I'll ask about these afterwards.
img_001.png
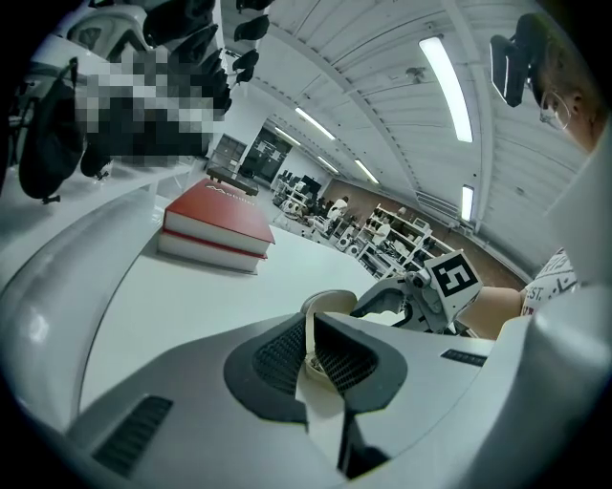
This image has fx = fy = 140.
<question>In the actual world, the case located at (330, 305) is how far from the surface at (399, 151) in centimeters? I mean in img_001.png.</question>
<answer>370.7 cm</answer>
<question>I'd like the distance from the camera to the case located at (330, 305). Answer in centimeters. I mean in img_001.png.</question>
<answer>23.0 cm</answer>
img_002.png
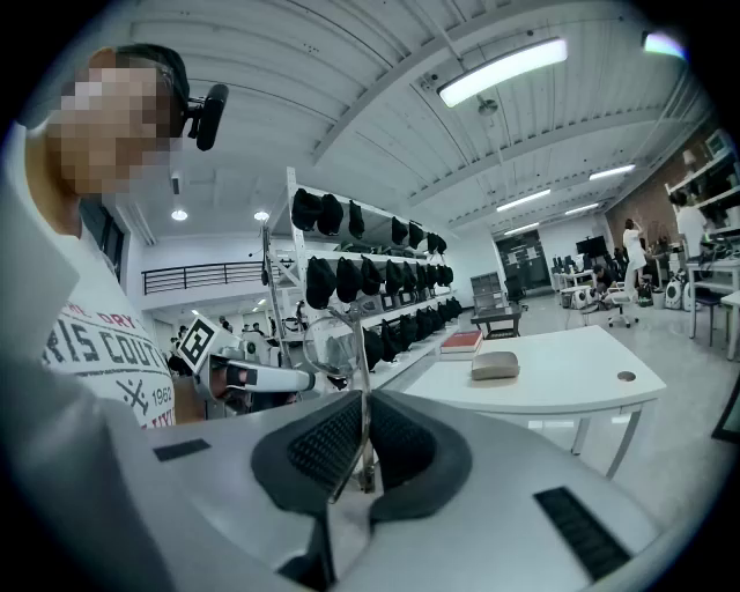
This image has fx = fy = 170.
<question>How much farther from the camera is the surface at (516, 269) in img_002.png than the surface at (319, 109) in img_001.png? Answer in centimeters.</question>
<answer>151.3 cm</answer>
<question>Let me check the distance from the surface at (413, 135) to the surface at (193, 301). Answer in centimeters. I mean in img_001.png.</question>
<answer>335.8 cm</answer>
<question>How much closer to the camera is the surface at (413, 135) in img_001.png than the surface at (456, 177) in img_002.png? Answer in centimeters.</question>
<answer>42.7 cm</answer>
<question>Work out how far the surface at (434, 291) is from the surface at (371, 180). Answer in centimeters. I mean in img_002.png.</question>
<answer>184.7 cm</answer>
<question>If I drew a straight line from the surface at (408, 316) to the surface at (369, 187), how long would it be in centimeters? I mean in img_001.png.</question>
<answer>528.6 cm</answer>
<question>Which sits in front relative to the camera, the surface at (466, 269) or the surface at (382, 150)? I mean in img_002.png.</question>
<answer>the surface at (382, 150)</answer>
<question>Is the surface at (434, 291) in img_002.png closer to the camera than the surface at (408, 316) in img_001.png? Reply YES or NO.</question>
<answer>NO</answer>
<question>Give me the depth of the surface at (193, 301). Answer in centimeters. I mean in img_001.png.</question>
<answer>14.7 cm</answer>
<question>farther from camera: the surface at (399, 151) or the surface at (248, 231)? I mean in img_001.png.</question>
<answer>the surface at (399, 151)</answer>
